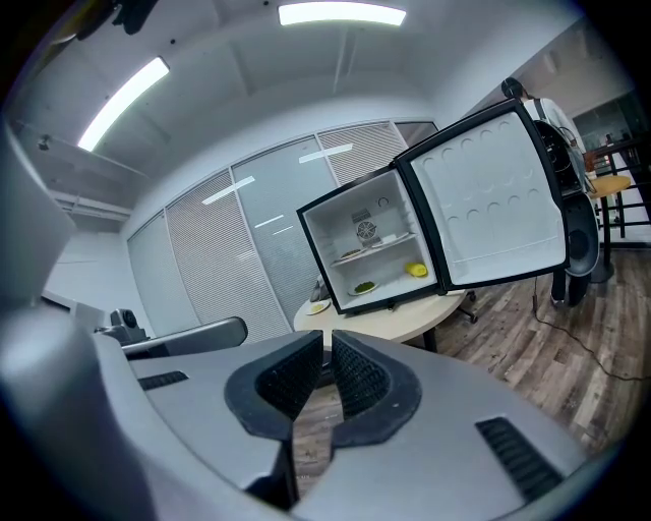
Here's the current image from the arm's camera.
[INFO] the spot at (255,274) z-depth: 158.3 cm
[INFO] the plate at (320,308) range from camera: 80.7 cm
[INFO] the spot at (371,240) to the spot at (414,192) straight line: 33.6 cm
